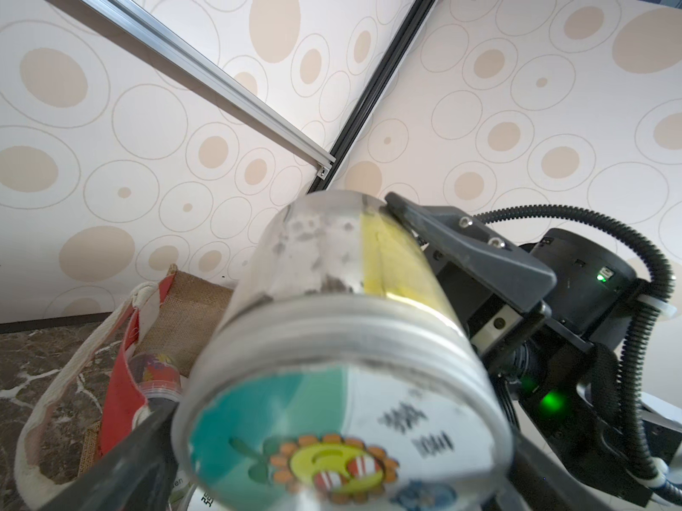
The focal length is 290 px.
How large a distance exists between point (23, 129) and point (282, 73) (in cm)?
38.1

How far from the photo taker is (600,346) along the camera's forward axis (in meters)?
0.209

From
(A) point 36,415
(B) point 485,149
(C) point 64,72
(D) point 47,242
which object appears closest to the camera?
(A) point 36,415

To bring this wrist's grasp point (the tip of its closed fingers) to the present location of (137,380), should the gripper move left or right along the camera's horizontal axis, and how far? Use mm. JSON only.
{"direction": "left", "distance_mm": 187}

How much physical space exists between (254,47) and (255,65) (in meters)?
0.023

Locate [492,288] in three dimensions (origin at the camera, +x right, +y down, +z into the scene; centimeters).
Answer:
(6.9, 1.4, 13.7)

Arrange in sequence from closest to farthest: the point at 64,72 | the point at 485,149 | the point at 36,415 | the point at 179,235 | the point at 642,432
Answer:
the point at 642,432, the point at 36,415, the point at 64,72, the point at 179,235, the point at 485,149

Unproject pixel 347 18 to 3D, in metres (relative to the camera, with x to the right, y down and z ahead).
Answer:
(0.011, -0.436, 0.563)

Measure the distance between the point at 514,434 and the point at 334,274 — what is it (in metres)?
0.062

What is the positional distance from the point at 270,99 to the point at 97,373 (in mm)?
508

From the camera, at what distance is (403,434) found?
63mm

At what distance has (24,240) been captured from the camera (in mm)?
363

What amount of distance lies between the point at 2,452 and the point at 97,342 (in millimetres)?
199

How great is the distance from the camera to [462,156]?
65.7cm

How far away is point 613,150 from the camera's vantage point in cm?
55.3

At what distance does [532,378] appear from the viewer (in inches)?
8.50

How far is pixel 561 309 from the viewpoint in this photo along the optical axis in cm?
20.6

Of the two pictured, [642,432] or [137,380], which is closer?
[642,432]

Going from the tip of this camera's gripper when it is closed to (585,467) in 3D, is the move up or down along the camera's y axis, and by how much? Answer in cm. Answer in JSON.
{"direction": "down", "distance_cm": 7.9}

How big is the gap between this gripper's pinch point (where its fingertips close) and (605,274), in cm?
20.9

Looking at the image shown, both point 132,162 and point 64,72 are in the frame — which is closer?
point 64,72

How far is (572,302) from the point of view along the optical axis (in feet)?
0.670

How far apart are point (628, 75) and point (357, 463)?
2.579 ft

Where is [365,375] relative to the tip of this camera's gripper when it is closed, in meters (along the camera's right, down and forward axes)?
(0.011, -0.029, -0.040)

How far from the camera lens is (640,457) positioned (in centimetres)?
18.6

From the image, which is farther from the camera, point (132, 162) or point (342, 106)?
point (342, 106)

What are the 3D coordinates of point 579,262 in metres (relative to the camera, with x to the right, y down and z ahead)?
(0.161, 0.004, 0.205)
